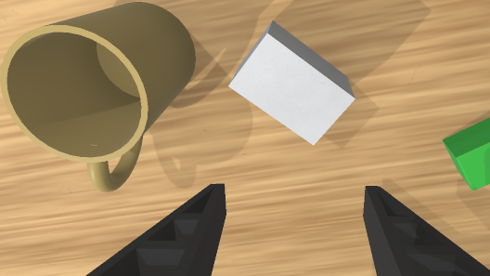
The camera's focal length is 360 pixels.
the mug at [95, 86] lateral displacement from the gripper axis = Left: 12 cm
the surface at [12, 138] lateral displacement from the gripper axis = Left: 21 cm
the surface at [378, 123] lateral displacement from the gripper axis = Right: 6 cm
